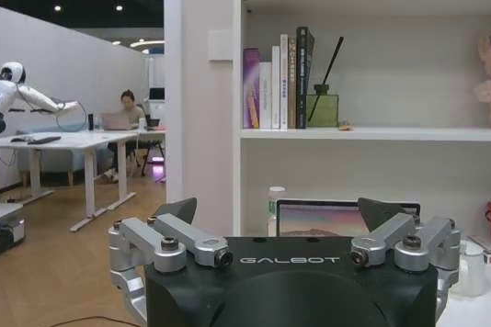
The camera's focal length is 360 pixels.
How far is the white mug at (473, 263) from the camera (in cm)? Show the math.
Actual size ~ 11.0 cm
Endpoints: (467, 296), (477, 245)
Size in pixels = sqrt((477 - 467)**2 + (296 - 245)**2) = 52 px
Distance = focal length * actual size / size in pixels = 360 * 11.0 / 52 = 76.2 cm
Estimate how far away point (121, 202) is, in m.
3.83
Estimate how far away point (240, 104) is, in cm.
88.7
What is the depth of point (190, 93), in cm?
113.4
